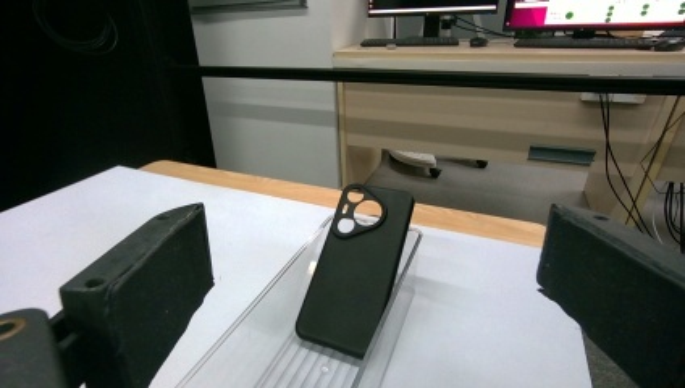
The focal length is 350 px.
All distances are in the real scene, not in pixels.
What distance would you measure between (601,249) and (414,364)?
25.8 centimetres

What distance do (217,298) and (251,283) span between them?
0.126 ft

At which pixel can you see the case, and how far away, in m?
(356, 267), 0.329 m

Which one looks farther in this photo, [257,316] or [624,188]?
[624,188]

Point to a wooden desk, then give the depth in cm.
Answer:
(500, 104), 133.2 cm

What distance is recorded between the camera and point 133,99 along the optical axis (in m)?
1.550

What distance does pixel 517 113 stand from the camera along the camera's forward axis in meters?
1.319

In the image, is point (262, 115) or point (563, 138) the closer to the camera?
point (563, 138)

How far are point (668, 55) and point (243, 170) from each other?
183.6 cm

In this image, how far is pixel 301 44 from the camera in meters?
1.508

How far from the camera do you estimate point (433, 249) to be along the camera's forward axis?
0.437m

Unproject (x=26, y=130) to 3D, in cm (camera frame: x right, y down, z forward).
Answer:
(-112.4, -22.6, 124.4)

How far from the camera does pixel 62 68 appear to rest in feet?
4.296

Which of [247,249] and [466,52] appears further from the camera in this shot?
[466,52]

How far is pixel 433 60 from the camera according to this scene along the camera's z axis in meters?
1.318

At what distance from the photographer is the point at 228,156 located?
1977 mm

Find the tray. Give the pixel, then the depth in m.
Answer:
[243,340], 0.256 m

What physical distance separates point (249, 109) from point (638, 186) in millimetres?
1673

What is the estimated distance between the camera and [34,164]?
1.282 meters

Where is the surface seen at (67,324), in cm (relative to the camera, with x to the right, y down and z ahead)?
(-4.6, 2.2, 5.8)
